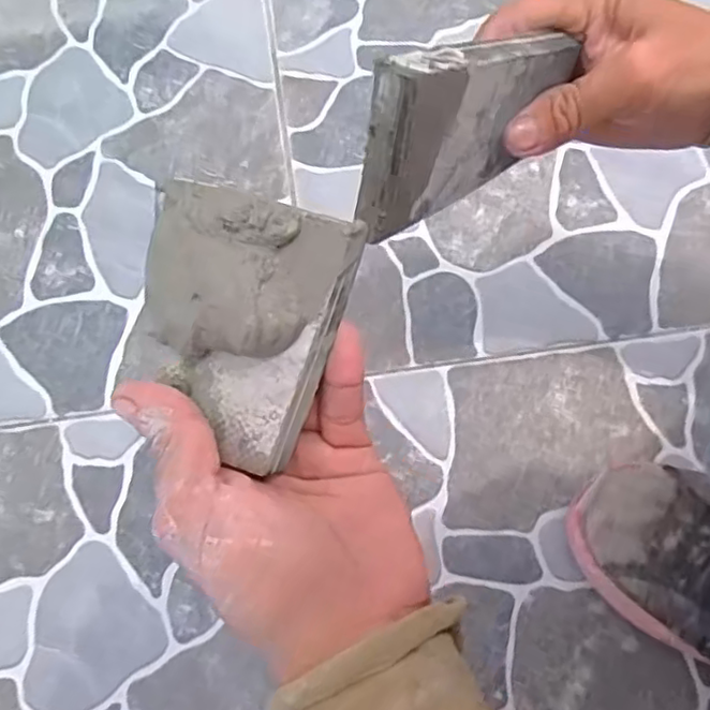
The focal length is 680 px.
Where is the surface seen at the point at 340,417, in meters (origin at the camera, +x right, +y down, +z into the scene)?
(-0.006, 0.024, 0.259)

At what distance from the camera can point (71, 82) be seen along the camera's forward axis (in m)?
0.56

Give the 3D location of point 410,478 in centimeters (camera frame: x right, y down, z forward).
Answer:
(3.8, 8.5, 46.5)

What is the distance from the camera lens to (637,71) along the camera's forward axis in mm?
276

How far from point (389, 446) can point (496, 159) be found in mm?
220

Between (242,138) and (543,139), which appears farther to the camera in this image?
(242,138)

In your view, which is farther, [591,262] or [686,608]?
[591,262]

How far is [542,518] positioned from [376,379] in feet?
0.48

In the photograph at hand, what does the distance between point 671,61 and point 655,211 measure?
0.877 feet

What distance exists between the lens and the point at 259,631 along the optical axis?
0.21 m

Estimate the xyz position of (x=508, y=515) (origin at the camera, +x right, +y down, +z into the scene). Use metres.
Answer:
(0.105, 0.109, 0.459)

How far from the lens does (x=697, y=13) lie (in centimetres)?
29.1

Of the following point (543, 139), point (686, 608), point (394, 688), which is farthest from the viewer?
point (686, 608)

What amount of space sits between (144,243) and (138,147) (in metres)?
0.09

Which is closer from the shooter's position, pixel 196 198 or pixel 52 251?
pixel 196 198

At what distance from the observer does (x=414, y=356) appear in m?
0.49

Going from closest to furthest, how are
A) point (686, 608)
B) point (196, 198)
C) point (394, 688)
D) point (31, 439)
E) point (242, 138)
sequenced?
point (394, 688) → point (196, 198) → point (686, 608) → point (31, 439) → point (242, 138)

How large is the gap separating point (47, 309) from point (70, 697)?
0.27 m

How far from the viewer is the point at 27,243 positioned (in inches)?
20.32

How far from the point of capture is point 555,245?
1.687 ft

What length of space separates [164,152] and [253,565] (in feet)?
1.36

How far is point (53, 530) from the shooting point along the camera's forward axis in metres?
0.46

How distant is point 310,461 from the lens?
0.26m
